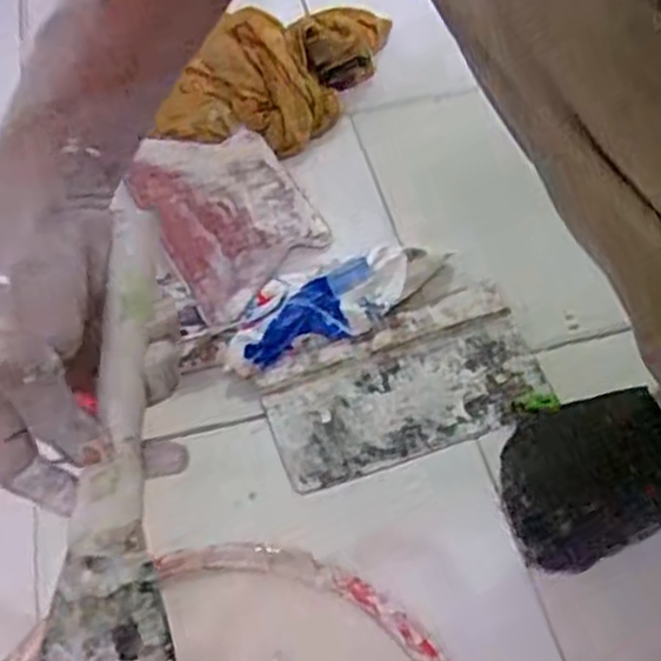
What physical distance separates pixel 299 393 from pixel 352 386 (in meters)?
0.04

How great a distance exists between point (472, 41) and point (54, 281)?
21.0cm

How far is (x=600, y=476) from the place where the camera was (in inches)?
20.93

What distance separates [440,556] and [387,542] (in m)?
0.04

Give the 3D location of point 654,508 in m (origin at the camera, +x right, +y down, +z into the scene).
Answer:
(0.197, 0.108, 0.518)

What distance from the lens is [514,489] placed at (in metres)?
0.54

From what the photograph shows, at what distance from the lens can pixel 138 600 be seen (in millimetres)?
403

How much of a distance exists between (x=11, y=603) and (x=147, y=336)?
9.53 inches

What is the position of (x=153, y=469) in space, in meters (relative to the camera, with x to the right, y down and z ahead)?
(-0.083, 0.065, 0.400)

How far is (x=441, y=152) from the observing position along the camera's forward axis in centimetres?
88.9

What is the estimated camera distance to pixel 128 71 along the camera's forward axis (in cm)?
35.3

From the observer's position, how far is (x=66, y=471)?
38.9 cm

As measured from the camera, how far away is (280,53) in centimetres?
75.6

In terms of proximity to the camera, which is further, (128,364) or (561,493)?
(561,493)

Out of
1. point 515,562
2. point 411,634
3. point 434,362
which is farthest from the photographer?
point 434,362

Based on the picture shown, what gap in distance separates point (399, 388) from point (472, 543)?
0.383ft

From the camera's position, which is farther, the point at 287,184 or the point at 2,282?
the point at 287,184

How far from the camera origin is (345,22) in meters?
0.81

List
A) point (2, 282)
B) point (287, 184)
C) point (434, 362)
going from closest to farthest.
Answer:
point (2, 282) < point (434, 362) < point (287, 184)

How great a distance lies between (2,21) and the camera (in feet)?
3.09

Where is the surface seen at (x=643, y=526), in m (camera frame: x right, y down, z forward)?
(0.190, 0.119, 0.518)

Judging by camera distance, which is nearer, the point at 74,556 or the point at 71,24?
the point at 71,24
